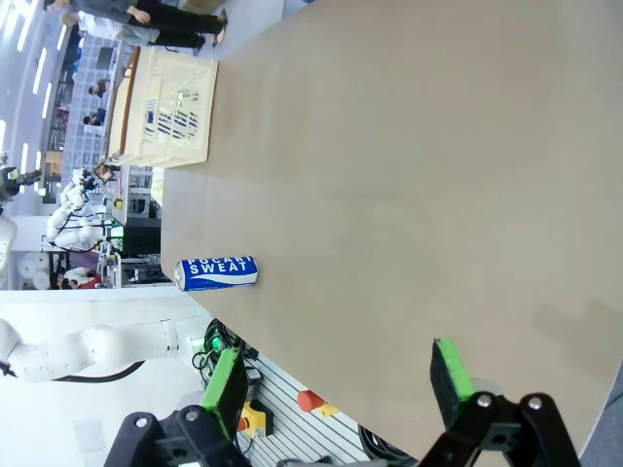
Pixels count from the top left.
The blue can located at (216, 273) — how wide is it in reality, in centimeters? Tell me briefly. In reality, the blue can located at (216, 273) is 4.6 centimeters wide.
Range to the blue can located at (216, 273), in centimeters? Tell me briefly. The estimated depth of the blue can located at (216, 273) from the camera is 50.6 centimeters.
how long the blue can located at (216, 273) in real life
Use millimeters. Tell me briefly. Tip to tip, the blue can located at (216, 273) measures about 128 millimeters.
